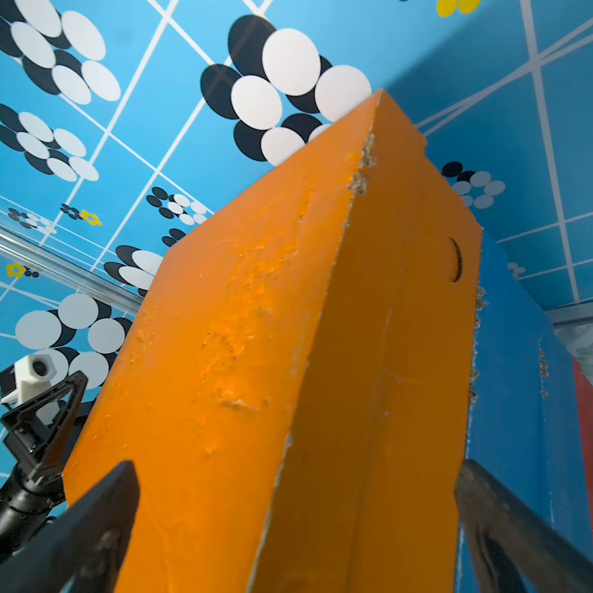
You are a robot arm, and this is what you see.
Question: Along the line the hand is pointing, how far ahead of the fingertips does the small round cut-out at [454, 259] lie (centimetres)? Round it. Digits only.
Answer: 12

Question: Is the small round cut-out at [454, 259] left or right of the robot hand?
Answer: right

